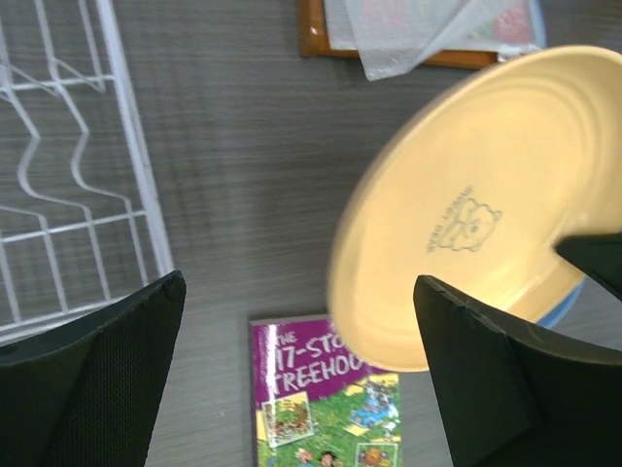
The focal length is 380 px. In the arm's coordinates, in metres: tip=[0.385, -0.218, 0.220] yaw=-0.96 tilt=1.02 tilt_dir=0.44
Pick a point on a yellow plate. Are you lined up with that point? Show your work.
Yellow plate: at (506, 165)
Going straight down, the gripper lands at: (248, 282)
Gap right in the picture ≈ 0.120 m
Gap up in the picture ≈ 0.062 m
Picture right, in the arm's axes = (cos(yaw), sin(yaw)) = (cos(-0.96), sin(-0.96)) = (0.574, -0.819)
Picture up, in the arm's axes = (-sin(yaw), cos(yaw)) = (0.819, 0.574)
Move = gap right · picture right + gap up · picture up = 0.120 · (0.574, -0.819) + 0.062 · (0.819, 0.574) = (0.120, -0.063) m
Goal = tip + move = (0.385, -0.218) + (0.120, -0.063) = (0.505, -0.281) m
Length of the move = √(0.120² + (-0.063)²) = 0.136 m
Lined up (within 0.02 m)? 0.136 ≥ 0.02, so no
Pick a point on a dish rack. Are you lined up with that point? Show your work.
Dish rack: at (83, 233)
Going straight down, the gripper lands at: (248, 282)
Gap right in the picture ≈ -0.135 m
Gap up in the picture ≈ 0.039 m
Picture right, in the arm's axes = (cos(yaw), sin(yaw)) = (cos(-0.96), sin(-0.96)) = (0.574, -0.819)
Picture up, in the arm's axes = (-sin(yaw), cos(yaw)) = (0.819, 0.574)
Move = gap right · picture right + gap up · picture up = -0.135 · (0.574, -0.819) + 0.039 · (0.819, 0.574) = (-0.046, 0.133) m
Goal = tip + move = (0.385, -0.218) + (-0.046, 0.133) = (0.339, -0.085) m
Length of the move = √((-0.046)² + 0.133²) = 0.141 m
Lined up (within 0.02 m)? 0.141 ≥ 0.02, so no
